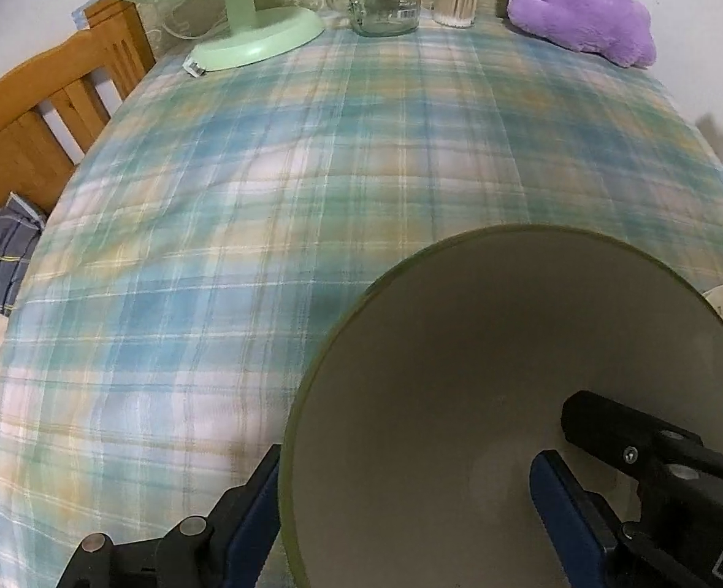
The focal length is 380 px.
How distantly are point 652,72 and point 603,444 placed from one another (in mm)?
583

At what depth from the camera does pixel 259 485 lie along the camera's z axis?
0.281 ft

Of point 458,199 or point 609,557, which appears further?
point 458,199

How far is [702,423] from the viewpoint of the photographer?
0.069 meters

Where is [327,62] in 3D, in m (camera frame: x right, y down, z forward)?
(-0.041, -0.231, 0.324)

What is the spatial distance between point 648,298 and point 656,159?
0.280 meters

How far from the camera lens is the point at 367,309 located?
0.281 ft

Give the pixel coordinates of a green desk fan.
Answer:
(242, 6)

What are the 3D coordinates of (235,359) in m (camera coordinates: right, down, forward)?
(-0.063, 0.031, 0.179)

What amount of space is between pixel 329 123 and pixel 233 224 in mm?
110

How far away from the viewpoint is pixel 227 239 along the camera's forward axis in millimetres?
217

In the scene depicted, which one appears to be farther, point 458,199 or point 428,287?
point 458,199

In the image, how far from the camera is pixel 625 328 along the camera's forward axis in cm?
8.8

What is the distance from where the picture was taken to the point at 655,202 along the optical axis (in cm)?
22.2

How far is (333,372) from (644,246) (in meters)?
0.233

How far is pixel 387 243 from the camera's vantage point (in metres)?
0.206

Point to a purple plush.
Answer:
[580, 14]

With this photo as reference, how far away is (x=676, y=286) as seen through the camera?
7.5cm

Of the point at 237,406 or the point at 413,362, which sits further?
the point at 237,406
